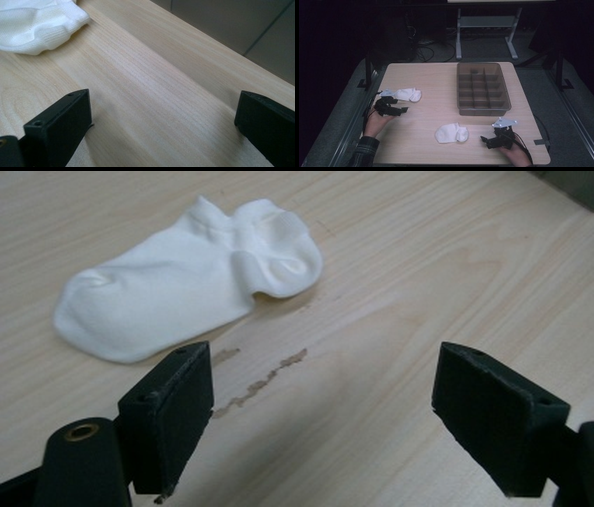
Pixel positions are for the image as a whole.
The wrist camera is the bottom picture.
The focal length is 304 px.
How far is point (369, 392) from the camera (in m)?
0.16
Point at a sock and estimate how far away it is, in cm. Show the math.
Location: (189, 276)
Opposite edges: (54, 327), (303, 221)
Apparent size = √((303 − 54)² + (327 − 221)²) = 271 px
Actual size ≈ 14.5 cm
Distance from the camera = focal length × actual size / apparent size = 304 × 14.5 / 271 = 16.3 cm
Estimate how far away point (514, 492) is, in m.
0.07
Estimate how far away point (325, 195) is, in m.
0.22
